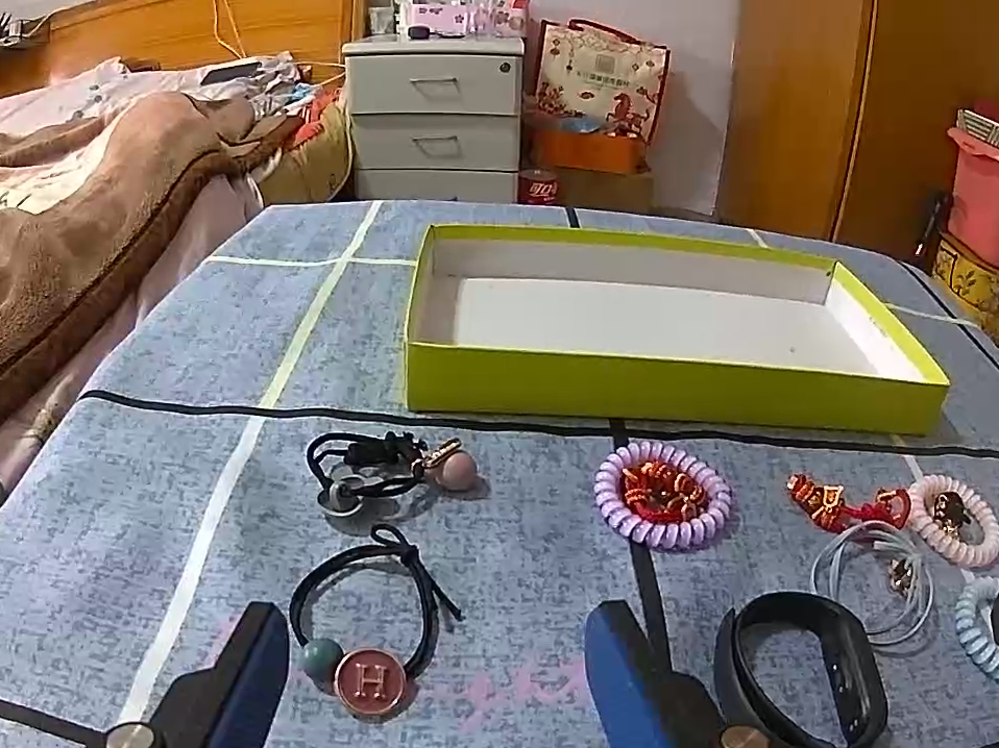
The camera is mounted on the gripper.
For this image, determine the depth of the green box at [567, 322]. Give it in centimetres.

Roughly 33.6 centimetres

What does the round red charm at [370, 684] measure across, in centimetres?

Roughly 2.0 centimetres

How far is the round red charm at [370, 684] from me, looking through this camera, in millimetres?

Roughly 171 millimetres

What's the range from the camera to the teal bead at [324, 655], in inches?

Roughly 6.9 inches

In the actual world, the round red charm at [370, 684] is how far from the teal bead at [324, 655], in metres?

Roughly 0.016 metres

